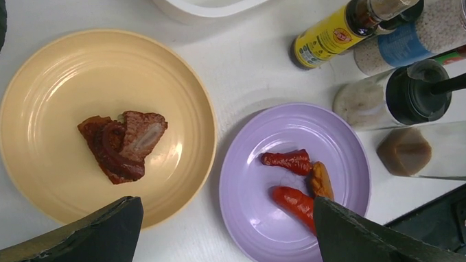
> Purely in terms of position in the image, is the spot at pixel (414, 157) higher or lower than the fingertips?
higher
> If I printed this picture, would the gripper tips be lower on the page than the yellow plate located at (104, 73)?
yes
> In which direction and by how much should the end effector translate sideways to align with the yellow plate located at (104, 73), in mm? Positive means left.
126
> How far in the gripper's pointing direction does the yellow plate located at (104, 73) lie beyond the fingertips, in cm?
18.4
